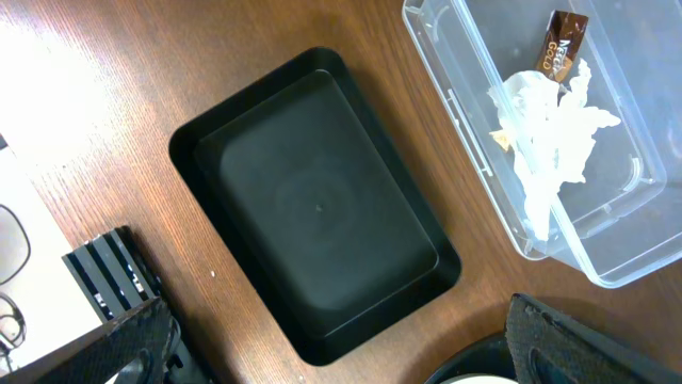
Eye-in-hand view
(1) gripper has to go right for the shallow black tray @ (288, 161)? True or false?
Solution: False
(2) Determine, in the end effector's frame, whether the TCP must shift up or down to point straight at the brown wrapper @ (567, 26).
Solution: Up
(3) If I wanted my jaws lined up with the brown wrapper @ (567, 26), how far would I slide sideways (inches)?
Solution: Right 9.2 inches
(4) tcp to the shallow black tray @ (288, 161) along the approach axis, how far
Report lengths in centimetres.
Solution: 26.9 centimetres
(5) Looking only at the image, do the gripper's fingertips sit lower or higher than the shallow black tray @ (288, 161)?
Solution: Lower
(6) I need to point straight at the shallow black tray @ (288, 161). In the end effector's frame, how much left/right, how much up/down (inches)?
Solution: Left 2.2 inches, down 2.3 inches
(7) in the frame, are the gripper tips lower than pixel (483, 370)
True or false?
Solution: False
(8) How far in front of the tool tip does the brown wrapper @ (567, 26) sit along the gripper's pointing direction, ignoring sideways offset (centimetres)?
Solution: 32.4 centimetres
